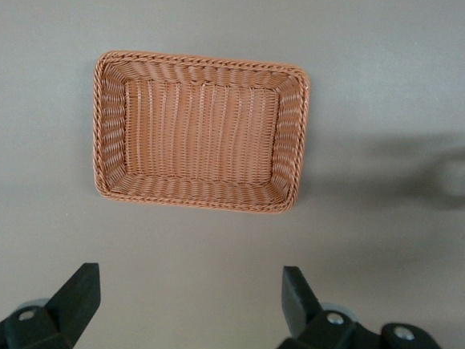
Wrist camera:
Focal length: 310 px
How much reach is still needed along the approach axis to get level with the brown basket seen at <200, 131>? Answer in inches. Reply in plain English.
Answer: The approach-axis offset between the TCP and the brown basket seen at <200, 131> is 16.3 inches.
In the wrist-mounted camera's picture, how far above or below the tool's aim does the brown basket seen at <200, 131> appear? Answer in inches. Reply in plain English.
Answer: According to the wrist camera, the brown basket seen at <200, 131> sits relative to the claw's center line at 3.4 inches up.
